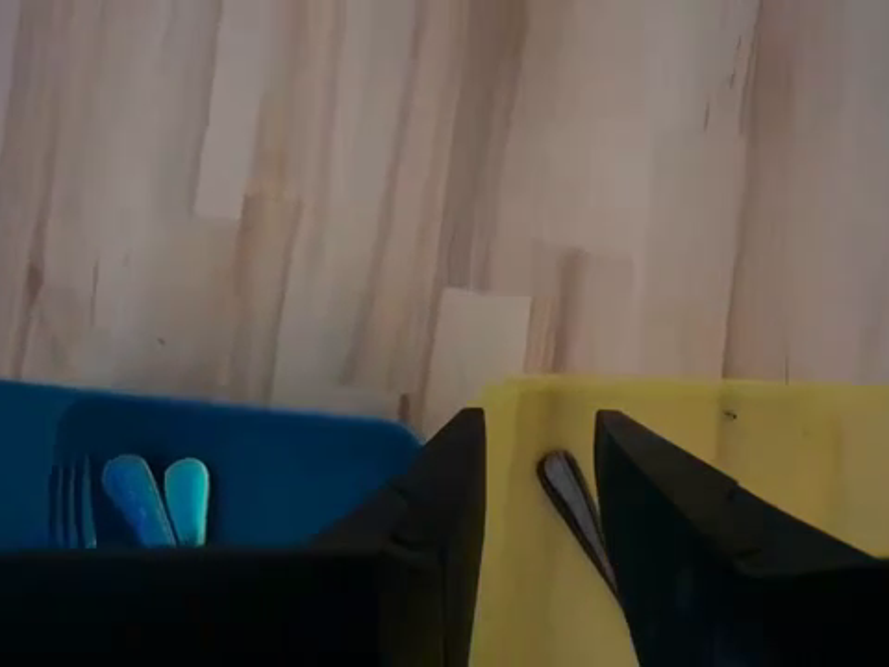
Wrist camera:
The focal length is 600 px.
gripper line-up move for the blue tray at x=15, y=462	217 millimeters to the left, 80 millimeters down
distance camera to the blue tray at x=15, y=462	253 millimeters
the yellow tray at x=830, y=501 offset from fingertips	145 millimeters to the right, 112 millimeters down, 141 millimeters forward
